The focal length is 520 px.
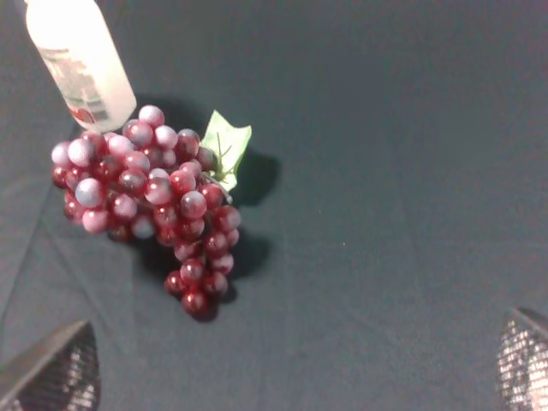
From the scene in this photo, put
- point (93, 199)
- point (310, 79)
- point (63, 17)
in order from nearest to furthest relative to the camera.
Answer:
point (93, 199)
point (63, 17)
point (310, 79)

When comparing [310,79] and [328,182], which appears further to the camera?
[310,79]

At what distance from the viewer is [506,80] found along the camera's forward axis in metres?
0.52

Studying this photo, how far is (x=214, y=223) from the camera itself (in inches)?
15.32

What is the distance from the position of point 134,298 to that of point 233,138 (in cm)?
15.8

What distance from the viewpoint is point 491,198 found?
444 millimetres

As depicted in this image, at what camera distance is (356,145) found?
0.48 metres

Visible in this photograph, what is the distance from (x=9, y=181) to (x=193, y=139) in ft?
0.58

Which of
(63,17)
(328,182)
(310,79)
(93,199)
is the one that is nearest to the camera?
(93,199)

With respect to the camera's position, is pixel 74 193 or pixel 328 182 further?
pixel 328 182

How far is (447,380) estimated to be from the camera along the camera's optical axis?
0.36m

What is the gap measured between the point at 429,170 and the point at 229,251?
0.19 m

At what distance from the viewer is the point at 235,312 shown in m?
0.39

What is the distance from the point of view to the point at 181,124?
0.51 meters

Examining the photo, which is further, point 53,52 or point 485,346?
point 53,52

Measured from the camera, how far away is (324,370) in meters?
0.37

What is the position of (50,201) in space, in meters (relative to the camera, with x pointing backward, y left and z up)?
(-0.459, 0.197, 0.004)

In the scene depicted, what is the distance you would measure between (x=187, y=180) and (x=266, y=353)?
0.447 ft

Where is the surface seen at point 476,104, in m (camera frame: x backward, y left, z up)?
(-0.505, -0.192, 0.097)

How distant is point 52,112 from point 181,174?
0.22 meters

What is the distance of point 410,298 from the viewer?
15.55 inches

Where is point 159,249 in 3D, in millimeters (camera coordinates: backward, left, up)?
(-426, 95, -35)

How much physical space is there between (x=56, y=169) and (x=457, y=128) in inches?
13.74
